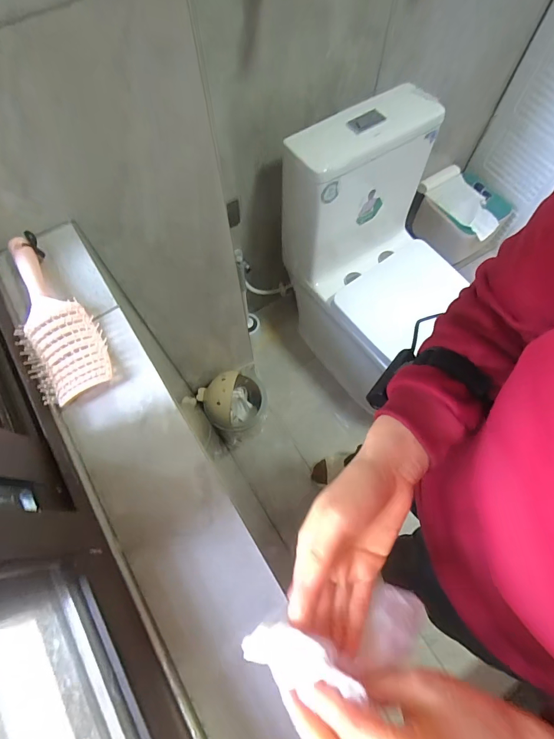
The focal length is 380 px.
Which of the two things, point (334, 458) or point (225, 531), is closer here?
point (225, 531)

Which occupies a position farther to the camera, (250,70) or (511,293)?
(250,70)

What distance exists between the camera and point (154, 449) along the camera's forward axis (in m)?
0.411

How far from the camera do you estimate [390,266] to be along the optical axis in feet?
3.692

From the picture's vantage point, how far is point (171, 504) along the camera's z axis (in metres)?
0.391

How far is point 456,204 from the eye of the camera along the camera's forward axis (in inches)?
57.31

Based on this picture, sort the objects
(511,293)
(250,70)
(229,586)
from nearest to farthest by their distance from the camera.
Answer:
(511,293) < (229,586) < (250,70)

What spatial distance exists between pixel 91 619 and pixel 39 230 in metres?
0.467

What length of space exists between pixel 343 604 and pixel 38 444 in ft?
1.002

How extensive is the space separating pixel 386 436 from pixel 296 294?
1147mm

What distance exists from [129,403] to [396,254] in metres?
0.954

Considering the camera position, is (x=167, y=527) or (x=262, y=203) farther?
(x=262, y=203)

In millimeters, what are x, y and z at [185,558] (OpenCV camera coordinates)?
(-89, 186, 376)

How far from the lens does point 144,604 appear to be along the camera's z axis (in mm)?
362

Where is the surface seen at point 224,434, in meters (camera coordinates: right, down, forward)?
(-0.168, 0.210, 1.235)

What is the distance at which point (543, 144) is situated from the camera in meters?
1.282

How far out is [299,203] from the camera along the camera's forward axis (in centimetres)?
105.9

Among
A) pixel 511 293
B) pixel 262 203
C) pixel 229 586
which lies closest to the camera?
pixel 511 293

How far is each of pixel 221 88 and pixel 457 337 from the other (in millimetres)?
696

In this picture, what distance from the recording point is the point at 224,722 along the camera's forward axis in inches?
12.92

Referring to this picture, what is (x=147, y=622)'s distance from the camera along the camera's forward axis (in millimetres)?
355

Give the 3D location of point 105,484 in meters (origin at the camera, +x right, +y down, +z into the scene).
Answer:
(-0.179, 0.119, 0.398)

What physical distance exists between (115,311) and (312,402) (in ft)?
3.414
